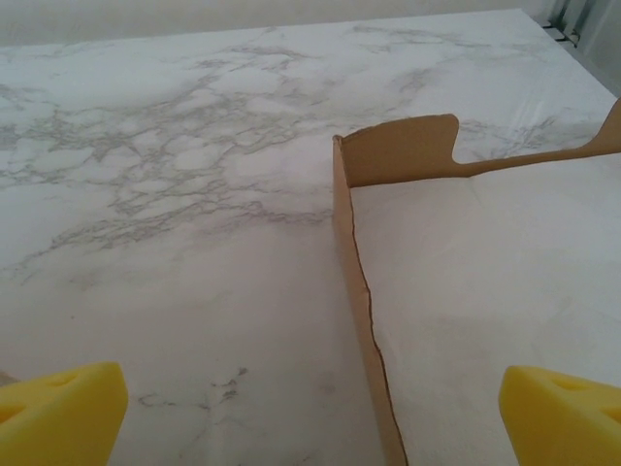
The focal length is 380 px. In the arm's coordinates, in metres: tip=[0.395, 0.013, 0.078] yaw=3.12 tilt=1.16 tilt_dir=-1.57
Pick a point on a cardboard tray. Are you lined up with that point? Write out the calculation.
Cardboard tray: pixel (408, 160)
Spot straight below the gripper: (320, 448)
Gap right in the picture: about 0.044 m
Gap up in the picture: about 0.118 m
Picture right, in the arm's axes = (cos(yaw), sin(yaw)) = (cos(3.12), sin(3.12)) = (-1.000, 0.022)
Picture up, in the arm's axes = (-sin(yaw), cos(yaw)) = (-0.022, -1.000)
Move = gap right * picture right + gap up * picture up = 0.044 * (-1.000, 0.022) + 0.118 * (-0.022, -1.000) = (-0.047, -0.117) m
New position = tip + move = (0.395, 0.013) + (-0.047, -0.117) = (0.348, -0.104) m
Length of the move = sqrt((-0.047)^2 + (-0.117)^2) = 0.126 m
Lined up (within 0.02 m)? 0.126 >= 0.02, so no
